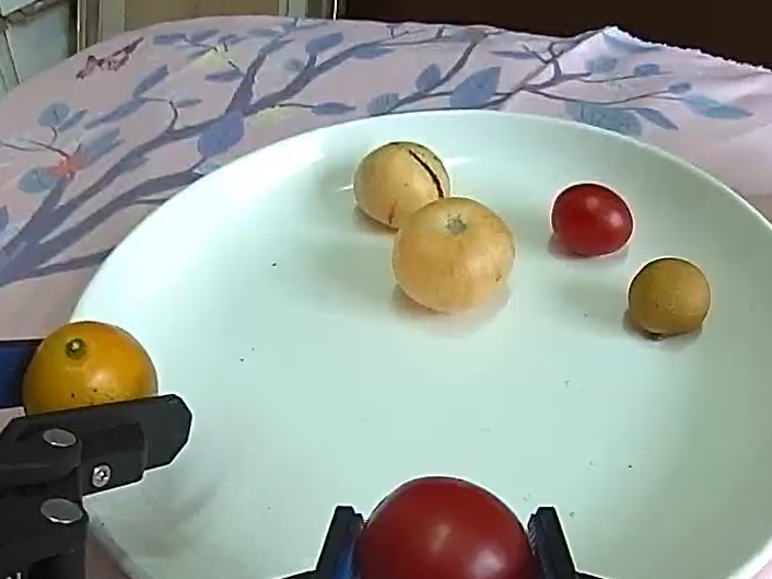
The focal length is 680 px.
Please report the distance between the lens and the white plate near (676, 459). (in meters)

Around 0.193 m.

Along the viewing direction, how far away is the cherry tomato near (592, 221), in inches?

Around 9.8 in.

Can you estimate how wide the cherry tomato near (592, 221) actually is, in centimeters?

Around 3.1 cm.

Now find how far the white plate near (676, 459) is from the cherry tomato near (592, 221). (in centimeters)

Around 10.0 cm.

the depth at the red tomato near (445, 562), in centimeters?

Around 10.0 cm.

